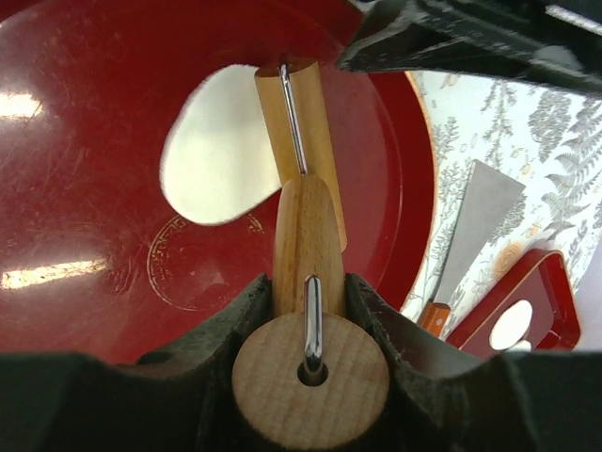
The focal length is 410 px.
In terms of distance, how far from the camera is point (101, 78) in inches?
6.99

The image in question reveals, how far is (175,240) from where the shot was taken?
8.80 inches

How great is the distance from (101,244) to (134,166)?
0.04 m

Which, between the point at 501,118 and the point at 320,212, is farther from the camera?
the point at 501,118

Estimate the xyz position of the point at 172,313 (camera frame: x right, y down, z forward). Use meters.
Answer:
(-0.076, 0.052, 0.241)

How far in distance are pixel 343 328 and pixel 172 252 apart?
158mm

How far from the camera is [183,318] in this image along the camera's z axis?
0.810 ft

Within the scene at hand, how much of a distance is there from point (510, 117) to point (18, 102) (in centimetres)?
32.1

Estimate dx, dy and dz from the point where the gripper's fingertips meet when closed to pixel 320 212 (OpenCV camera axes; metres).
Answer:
(0.004, -0.025, 0.000)

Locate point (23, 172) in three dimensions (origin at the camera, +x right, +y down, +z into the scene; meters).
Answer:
(-0.121, -0.023, 0.178)

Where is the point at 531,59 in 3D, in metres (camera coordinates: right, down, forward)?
(0.085, -0.061, 0.146)

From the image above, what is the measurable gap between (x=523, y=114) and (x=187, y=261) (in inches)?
11.13

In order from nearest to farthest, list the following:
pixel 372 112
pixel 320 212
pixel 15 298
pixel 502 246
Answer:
pixel 320 212, pixel 15 298, pixel 372 112, pixel 502 246

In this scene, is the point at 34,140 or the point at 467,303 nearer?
the point at 34,140

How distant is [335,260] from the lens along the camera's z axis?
0.13 m

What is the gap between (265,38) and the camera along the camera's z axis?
7.95 inches

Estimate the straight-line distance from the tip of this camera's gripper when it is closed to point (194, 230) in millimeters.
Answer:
100

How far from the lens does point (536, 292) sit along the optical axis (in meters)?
0.45

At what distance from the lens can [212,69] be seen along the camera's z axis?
19.7 centimetres

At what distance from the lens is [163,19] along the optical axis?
17.9 cm

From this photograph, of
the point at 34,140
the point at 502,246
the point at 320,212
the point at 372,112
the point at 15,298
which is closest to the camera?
the point at 320,212

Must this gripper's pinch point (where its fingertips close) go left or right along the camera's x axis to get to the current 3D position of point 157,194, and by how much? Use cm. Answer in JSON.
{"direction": "left", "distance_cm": 7.6}

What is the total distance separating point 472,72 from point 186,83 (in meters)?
0.13

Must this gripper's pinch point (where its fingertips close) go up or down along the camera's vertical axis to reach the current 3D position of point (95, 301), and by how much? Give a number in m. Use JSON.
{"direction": "down", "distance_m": 0.020}

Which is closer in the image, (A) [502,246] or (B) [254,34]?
(B) [254,34]

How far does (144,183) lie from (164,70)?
0.06 m

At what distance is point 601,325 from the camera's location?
505 millimetres
